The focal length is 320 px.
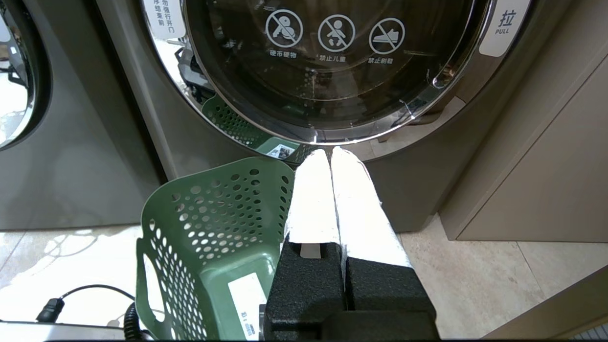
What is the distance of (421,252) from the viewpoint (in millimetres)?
828

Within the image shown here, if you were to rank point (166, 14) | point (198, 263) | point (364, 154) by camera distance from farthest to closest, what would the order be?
point (198, 263), point (364, 154), point (166, 14)

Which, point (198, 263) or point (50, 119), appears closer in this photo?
point (50, 119)

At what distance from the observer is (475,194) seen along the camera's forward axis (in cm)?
73.7

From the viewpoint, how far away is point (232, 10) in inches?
16.32

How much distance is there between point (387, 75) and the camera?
1.625ft

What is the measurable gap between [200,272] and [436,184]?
1.851ft

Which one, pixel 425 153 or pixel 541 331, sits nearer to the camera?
pixel 541 331

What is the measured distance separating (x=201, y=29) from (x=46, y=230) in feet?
2.371

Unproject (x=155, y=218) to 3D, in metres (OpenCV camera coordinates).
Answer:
(-0.255, 0.082, 0.545)

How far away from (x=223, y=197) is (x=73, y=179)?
0.333 metres

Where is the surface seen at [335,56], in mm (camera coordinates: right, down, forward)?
(46, -168, 465)

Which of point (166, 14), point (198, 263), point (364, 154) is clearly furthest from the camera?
point (198, 263)

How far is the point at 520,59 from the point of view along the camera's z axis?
490mm

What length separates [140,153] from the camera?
0.656 meters

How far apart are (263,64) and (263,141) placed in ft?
0.465

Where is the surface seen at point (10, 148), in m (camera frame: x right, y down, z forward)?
(-0.556, -0.042, 0.598)

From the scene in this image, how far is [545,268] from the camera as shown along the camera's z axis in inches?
33.40

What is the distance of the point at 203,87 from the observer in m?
0.491

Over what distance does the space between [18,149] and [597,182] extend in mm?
1185

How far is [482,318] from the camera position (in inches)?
28.76

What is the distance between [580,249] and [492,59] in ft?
2.511

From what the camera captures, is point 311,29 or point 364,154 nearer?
point 311,29
